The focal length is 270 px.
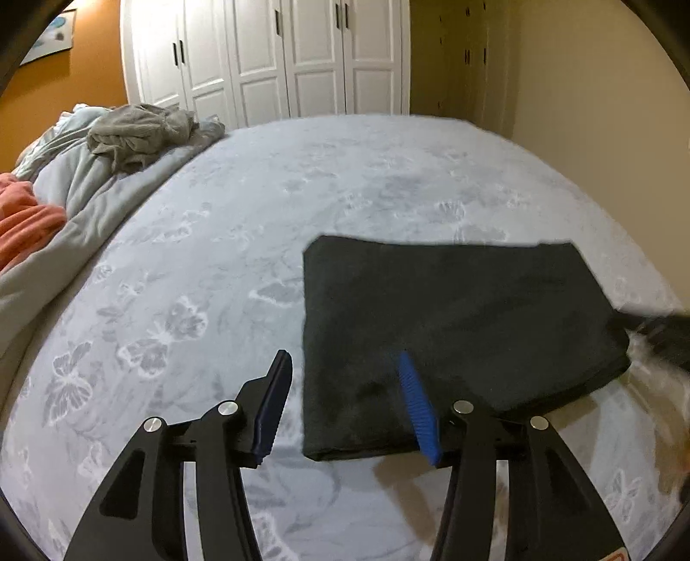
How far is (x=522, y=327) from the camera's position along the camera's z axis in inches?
7.25

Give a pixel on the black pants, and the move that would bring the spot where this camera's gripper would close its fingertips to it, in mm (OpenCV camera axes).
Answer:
[453, 324], offset (82, -8, 64)

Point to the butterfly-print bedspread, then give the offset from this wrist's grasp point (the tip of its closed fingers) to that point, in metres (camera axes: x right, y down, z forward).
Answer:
(302, 194), offset (-0.081, -0.203, 0.318)

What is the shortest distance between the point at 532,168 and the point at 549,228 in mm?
408

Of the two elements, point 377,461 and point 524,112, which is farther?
point 524,112

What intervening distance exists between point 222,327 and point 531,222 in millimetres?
479

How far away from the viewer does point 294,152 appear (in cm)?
65.6

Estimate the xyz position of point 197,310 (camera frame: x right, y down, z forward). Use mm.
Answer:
(-169, 23, 264)

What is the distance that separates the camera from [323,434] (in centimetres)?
13.6

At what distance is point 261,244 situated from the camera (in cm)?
34.6

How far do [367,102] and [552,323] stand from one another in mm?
2020

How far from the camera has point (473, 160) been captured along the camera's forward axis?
594mm

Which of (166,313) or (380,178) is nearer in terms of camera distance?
(166,313)

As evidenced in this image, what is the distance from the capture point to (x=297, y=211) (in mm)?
402

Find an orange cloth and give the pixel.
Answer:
[26,220]

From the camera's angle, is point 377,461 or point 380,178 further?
point 380,178

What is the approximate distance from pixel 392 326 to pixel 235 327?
0.153 meters

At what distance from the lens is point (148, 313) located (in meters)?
0.262

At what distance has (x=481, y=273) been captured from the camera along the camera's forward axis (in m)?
0.232

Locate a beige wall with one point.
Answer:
[604, 108]

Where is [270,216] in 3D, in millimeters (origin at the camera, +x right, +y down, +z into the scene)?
(-123, -116, 400)
